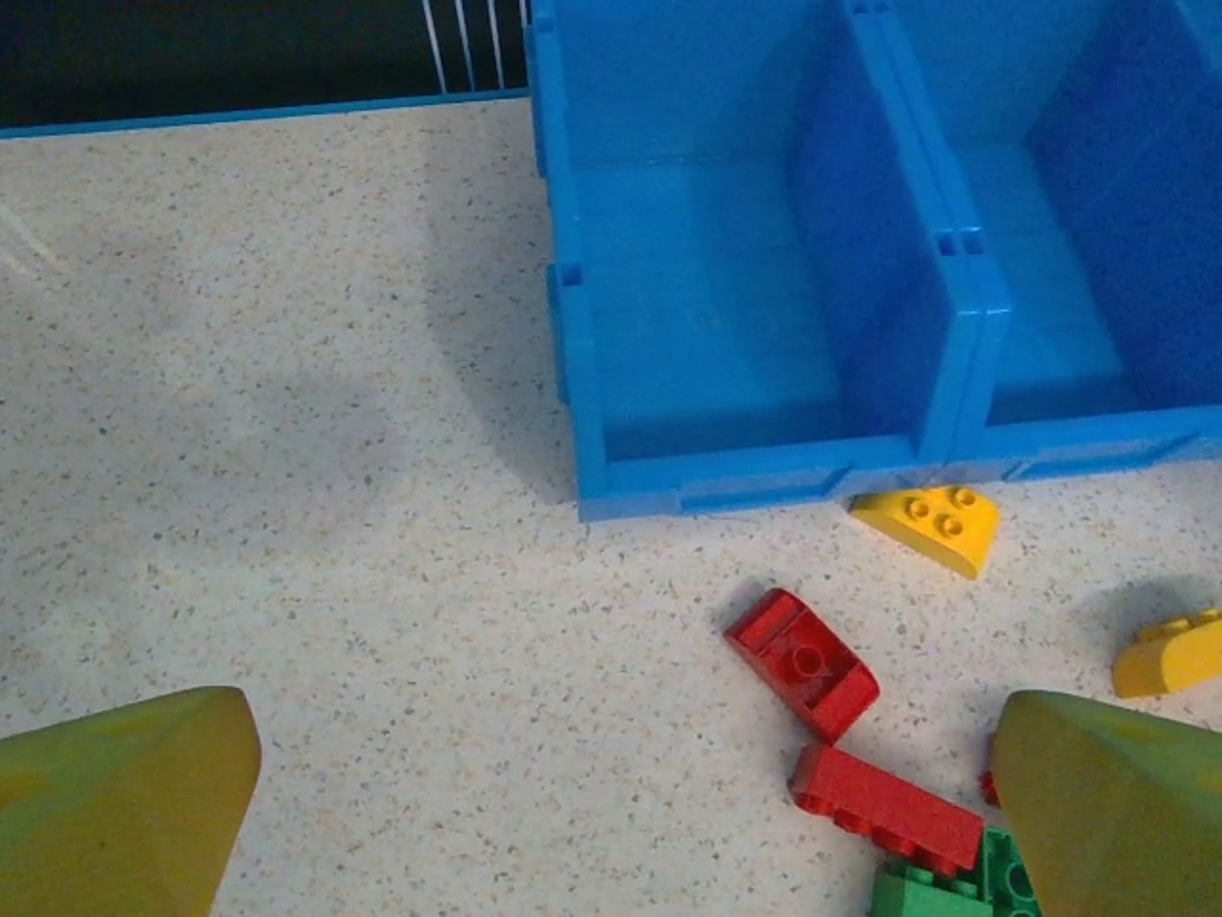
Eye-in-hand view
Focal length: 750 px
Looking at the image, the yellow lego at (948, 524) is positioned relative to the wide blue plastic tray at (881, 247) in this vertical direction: down.
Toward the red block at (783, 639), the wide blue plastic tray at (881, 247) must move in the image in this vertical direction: down.
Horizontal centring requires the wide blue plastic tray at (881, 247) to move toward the left.
